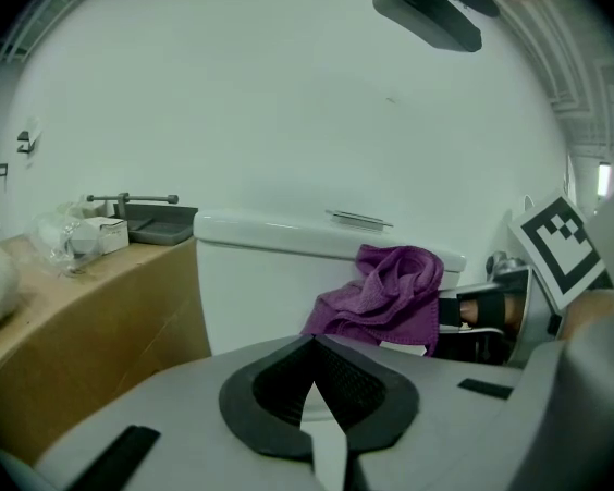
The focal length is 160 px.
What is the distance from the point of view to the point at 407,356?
68 mm

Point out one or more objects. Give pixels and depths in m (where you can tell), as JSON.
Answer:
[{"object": "white ceramic toilet tank", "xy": [254, 281], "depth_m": 0.154}, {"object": "cardboard box", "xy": [94, 316]}, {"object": "cloth", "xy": [382, 293]}]

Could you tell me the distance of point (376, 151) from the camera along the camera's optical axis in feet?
1.09

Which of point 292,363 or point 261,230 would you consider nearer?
point 292,363

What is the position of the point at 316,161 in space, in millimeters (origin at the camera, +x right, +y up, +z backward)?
(19, 177, -326)

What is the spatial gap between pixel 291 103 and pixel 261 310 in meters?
0.39

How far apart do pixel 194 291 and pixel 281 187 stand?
0.29m

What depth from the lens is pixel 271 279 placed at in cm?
15.4

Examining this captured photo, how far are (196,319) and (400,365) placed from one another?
0.40m

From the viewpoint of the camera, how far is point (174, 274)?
23.5 cm

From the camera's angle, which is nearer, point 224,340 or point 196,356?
point 224,340

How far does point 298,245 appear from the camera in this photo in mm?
145

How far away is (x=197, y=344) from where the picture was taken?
12.06 inches

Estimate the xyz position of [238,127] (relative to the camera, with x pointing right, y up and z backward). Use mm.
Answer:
(-142, 246, -290)

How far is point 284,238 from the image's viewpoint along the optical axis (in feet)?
0.47

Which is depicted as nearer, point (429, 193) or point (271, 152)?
point (271, 152)

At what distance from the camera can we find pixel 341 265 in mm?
156

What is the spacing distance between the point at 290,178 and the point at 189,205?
22.9 centimetres
